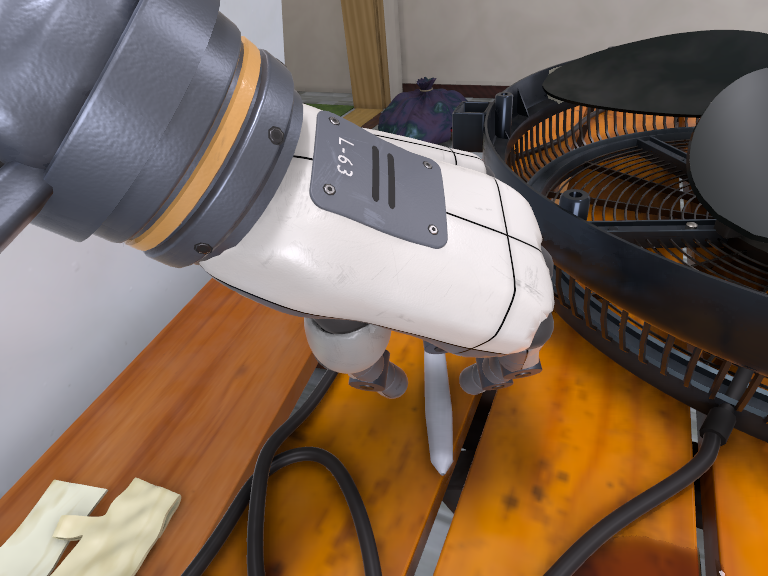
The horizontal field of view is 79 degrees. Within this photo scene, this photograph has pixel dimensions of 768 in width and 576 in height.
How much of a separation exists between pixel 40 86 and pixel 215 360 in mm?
642

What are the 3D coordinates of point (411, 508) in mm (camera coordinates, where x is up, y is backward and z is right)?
(-95, -201, 12)

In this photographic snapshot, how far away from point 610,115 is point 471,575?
555 mm

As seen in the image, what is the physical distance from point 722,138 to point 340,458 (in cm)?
23.1

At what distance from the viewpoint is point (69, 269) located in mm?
693

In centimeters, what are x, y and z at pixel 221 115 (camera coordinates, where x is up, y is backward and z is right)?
(3.5, -9.4, -3.3)

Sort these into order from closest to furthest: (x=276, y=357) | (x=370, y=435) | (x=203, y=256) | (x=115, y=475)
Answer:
1. (x=203, y=256)
2. (x=370, y=435)
3. (x=115, y=475)
4. (x=276, y=357)

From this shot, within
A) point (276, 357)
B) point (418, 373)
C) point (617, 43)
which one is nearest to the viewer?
point (418, 373)

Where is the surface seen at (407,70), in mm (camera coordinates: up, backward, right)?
(1499, -3199, 162)

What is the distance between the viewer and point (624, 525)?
0.183 m

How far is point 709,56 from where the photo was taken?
0.317 metres

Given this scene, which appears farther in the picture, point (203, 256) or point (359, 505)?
point (359, 505)

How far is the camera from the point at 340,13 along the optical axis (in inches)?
124.71

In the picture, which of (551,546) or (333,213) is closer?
(333,213)

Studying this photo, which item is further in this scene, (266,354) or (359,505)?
(266,354)

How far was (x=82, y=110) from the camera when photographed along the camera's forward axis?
7.8 centimetres

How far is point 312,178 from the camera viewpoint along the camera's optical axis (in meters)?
0.111

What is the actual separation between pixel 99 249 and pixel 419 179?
77.4cm

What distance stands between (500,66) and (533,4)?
14.64 inches

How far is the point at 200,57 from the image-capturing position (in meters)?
0.086

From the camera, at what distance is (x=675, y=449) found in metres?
0.212

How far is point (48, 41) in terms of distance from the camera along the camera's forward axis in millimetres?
75

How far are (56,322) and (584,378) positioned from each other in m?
0.736
